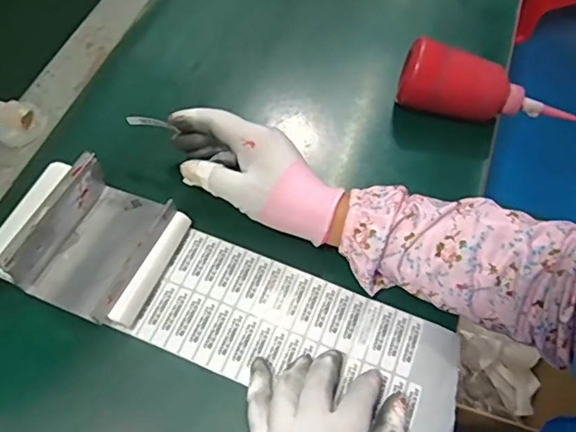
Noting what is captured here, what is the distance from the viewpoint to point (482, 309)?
1.348 ft

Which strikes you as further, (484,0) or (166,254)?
(484,0)

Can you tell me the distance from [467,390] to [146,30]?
0.845m

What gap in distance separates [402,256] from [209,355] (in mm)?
165

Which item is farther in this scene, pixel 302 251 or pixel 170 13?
pixel 170 13

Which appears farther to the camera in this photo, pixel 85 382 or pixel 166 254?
pixel 166 254

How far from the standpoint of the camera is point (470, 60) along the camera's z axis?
503mm

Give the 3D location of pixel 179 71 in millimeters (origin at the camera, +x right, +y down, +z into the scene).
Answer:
(-113, -150, 568)

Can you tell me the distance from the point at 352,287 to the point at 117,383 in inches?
7.70

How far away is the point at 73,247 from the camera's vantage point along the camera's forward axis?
0.445 metres

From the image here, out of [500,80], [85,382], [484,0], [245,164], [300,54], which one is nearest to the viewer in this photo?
[85,382]

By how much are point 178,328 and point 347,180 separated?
19.6 cm

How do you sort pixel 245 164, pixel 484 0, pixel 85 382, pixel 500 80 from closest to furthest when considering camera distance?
pixel 85 382, pixel 245 164, pixel 500 80, pixel 484 0

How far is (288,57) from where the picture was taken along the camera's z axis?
592 millimetres

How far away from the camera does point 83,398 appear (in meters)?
0.394

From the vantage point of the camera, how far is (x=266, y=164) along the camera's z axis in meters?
0.431

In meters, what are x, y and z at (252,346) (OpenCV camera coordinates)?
(-0.027, 0.101, 0.424)

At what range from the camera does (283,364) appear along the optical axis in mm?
417

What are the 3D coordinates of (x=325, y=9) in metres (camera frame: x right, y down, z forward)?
(0.043, -0.236, 0.626)

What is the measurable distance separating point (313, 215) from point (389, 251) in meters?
0.064

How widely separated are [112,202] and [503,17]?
0.494 meters

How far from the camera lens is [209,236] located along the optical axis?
0.469 metres

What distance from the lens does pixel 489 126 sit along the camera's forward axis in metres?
0.560
